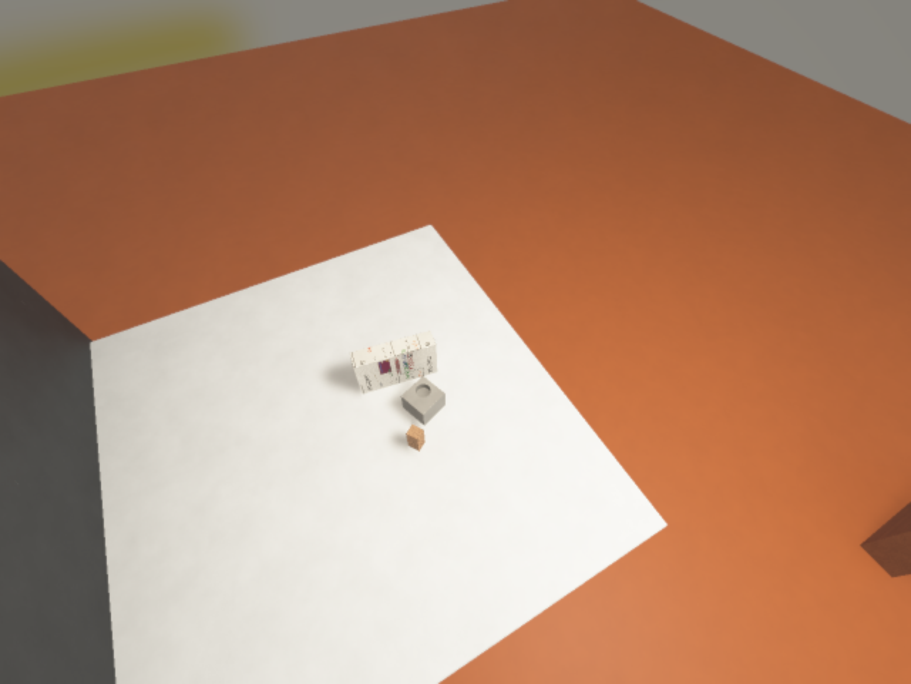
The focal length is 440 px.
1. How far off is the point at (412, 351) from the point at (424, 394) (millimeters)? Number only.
90
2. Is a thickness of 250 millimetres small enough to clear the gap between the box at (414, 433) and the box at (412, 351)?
no
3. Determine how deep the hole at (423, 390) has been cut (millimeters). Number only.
14
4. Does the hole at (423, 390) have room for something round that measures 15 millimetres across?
yes
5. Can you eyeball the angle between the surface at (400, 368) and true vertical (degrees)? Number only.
0
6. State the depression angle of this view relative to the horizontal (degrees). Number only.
54
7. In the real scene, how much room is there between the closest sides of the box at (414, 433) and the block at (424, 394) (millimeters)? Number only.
28
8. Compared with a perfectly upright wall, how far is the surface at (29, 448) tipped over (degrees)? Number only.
0
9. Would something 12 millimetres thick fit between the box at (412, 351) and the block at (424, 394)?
yes
